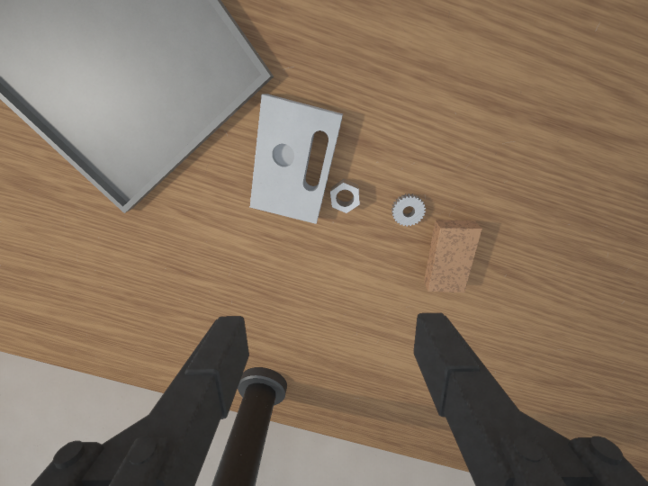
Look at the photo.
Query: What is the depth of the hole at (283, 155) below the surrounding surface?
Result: 0.8 cm
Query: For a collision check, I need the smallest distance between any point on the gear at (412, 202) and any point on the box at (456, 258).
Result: 1.9 cm
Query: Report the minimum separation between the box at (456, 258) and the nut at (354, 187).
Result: 9.6 cm
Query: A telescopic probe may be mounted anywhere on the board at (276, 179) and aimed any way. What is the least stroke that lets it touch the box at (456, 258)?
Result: 13.9 cm
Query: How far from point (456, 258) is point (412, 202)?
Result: 8.9 cm
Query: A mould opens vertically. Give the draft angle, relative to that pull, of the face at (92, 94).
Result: 90 deg
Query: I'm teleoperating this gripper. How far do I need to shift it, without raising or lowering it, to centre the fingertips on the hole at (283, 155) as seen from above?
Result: 7.0 cm
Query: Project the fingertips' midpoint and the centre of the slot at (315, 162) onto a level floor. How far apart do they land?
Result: 3.5 cm
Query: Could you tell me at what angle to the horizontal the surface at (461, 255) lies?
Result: 0 deg
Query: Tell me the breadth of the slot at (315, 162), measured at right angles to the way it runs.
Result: 1.8 cm
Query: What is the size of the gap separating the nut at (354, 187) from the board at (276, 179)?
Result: 0.7 cm
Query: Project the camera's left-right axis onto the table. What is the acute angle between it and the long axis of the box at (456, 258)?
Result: 89 deg
